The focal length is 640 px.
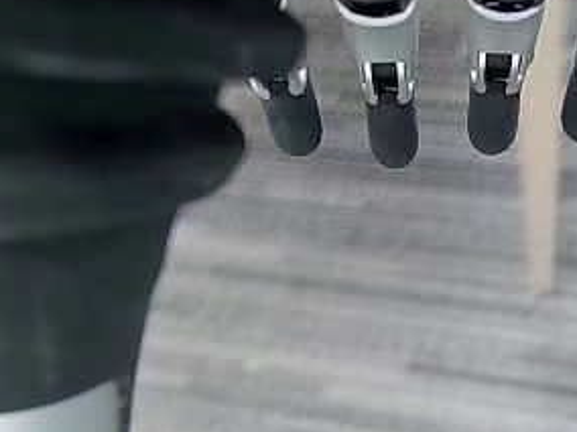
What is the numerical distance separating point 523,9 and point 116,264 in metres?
0.093

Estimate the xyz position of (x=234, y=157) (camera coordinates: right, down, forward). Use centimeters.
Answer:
(-0.6, -0.6, 7.4)

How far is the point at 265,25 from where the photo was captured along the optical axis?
70 mm

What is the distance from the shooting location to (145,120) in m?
0.060

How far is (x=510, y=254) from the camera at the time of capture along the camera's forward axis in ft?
1.841

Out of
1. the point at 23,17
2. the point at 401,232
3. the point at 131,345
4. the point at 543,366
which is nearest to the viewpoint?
the point at 23,17

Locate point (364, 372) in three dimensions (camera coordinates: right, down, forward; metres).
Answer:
(0.069, 0.144, 0.573)

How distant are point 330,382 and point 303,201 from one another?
18.0 cm

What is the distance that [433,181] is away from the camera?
1.984 ft

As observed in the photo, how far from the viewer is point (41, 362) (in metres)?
0.061

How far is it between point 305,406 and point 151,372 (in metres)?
0.160

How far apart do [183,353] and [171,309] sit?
0.047 meters

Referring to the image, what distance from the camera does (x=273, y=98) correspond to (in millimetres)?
174

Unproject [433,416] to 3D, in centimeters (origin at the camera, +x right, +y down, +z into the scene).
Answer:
(12.8, 17.8, 54.3)

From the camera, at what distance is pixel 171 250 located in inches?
26.25

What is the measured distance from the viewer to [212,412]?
0.605 m

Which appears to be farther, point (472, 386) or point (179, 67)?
point (472, 386)

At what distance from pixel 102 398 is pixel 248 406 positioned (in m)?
0.550

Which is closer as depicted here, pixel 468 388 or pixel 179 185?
pixel 179 185

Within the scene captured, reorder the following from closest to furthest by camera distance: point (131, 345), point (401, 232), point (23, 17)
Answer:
1. point (23, 17)
2. point (131, 345)
3. point (401, 232)

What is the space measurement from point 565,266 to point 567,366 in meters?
0.089

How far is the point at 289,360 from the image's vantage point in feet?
1.961

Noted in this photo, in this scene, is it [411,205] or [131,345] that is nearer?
[131,345]
